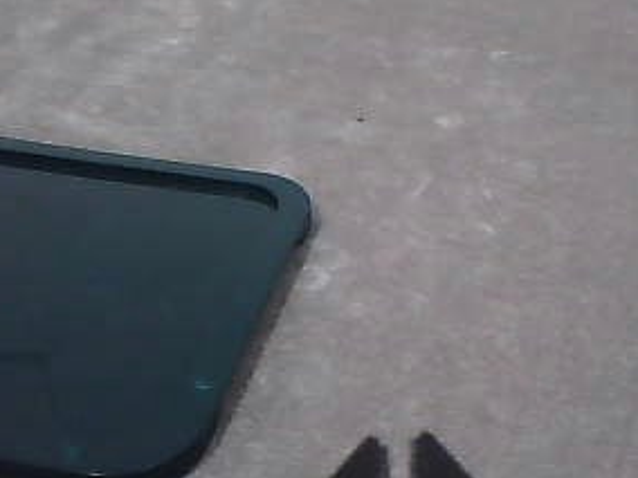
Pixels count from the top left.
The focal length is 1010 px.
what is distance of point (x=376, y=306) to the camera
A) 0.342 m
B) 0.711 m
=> A)
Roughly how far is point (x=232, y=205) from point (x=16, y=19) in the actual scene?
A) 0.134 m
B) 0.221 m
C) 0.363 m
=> B)
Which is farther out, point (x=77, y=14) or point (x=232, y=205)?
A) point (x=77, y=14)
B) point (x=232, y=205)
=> A)
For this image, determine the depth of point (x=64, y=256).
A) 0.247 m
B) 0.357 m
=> B)
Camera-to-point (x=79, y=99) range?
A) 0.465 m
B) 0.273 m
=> A)
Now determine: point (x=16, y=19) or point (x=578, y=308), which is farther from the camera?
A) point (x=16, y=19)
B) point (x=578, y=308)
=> A)
